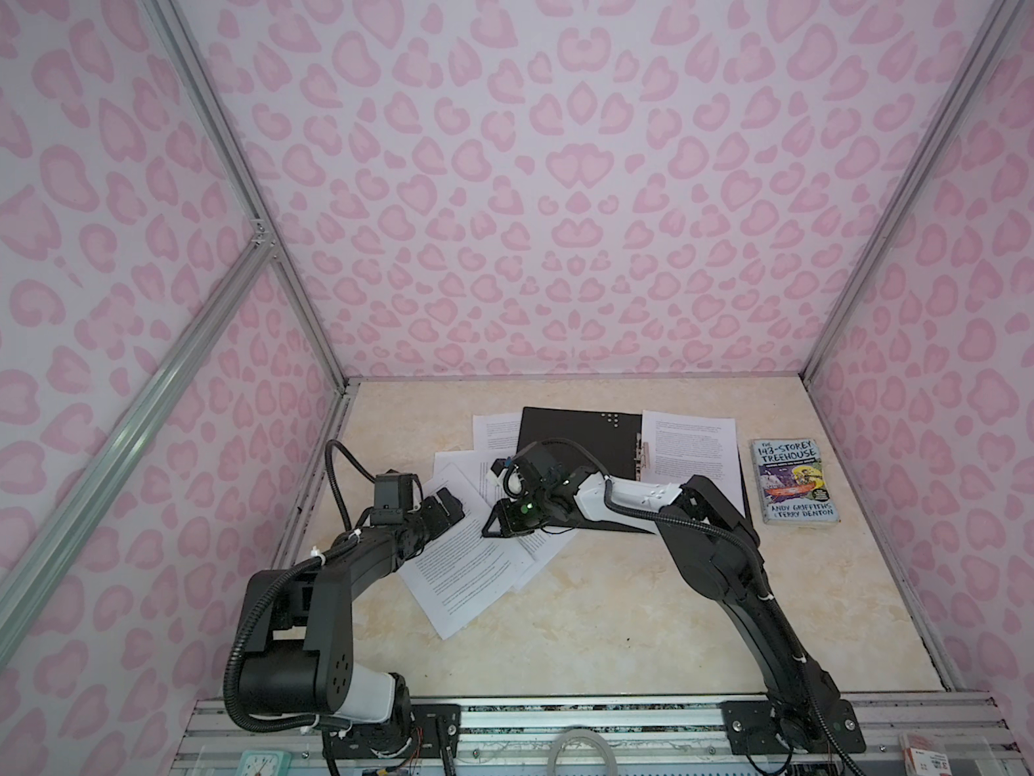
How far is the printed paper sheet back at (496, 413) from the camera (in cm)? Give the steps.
Edge pixels: (473, 414), (520, 412)
Physical size ≈ 11.3 cm
Size in pixels = sqrt((520 - 473)^2 + (414 - 412)^2) = 47 px
Focal length ≈ 490 px
Depth = focal length * physical size / size in pixels = 490 * 11.3 / 47 = 117.8 cm
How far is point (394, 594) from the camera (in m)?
0.889
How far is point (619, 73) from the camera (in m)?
0.788
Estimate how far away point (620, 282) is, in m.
1.070
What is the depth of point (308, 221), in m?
0.952
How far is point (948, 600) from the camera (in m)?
0.861
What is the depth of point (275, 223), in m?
0.945
